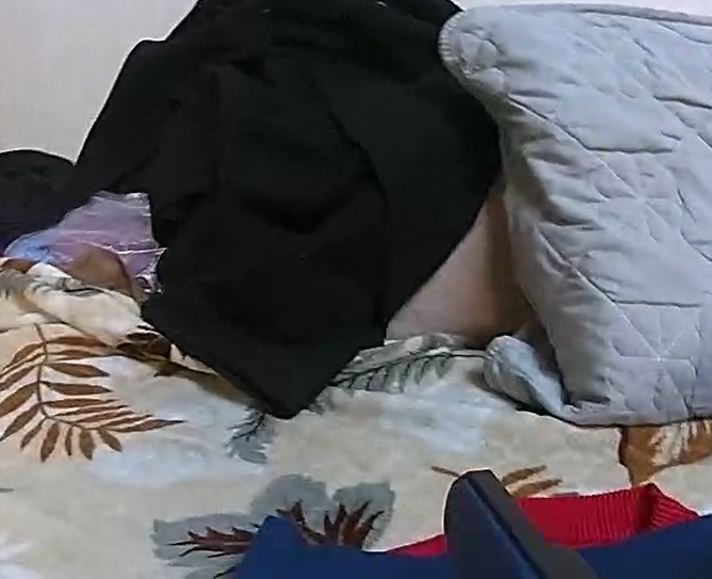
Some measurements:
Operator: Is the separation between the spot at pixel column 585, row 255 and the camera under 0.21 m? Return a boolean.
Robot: False
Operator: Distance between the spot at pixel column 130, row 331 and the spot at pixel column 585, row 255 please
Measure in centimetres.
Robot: 37.0 cm
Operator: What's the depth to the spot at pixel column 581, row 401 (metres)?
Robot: 0.463 m
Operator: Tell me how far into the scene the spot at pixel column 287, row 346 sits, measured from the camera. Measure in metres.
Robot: 0.527 m
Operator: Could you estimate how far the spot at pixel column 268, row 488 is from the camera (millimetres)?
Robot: 416 mm
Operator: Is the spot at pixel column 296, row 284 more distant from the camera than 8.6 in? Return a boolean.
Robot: True
